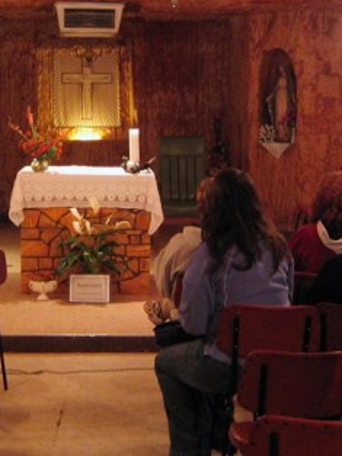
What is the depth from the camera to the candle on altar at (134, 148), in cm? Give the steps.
Opposite edges: (134, 127), (134, 164)
True size across the line of sight ≈ 28.8 cm
Size in pixels = 164 − 127 = 37 px
Focal length ≈ 990 px
Depth = focal length × true size / size in pixels = 990 × 28.8 / 37 = 770.6 cm
